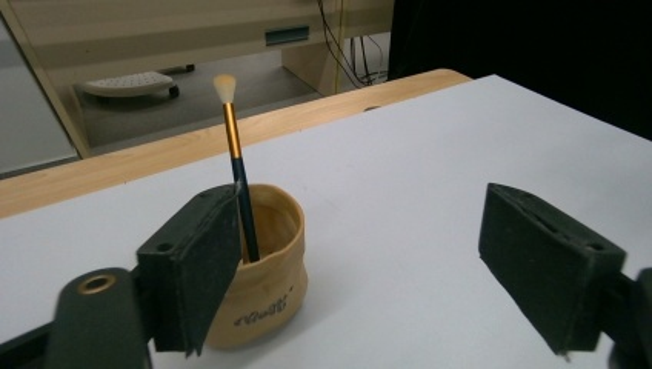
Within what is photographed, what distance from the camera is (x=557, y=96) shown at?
104.5 centimetres

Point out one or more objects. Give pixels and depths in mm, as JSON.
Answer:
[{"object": "brush", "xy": [236, 157], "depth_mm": 205}]

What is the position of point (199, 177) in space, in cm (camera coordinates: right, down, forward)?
(-13.1, -0.7, 34.3)

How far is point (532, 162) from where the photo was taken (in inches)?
15.37

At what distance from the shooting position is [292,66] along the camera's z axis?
2.01 meters

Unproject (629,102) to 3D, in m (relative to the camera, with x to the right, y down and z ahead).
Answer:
(0.786, -0.214, 0.860)

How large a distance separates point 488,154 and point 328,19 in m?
1.34

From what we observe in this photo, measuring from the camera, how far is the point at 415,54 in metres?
1.44

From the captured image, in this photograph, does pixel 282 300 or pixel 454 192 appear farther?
pixel 454 192

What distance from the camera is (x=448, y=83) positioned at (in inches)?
23.63

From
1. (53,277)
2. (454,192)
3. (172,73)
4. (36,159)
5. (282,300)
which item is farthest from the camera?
(172,73)

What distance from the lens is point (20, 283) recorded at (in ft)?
0.80

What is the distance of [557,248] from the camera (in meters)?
0.07

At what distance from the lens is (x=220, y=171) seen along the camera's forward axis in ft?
1.15

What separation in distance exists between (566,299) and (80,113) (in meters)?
1.94

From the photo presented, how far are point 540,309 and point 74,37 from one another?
1401mm

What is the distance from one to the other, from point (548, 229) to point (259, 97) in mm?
1826

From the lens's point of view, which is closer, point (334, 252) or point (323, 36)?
point (334, 252)
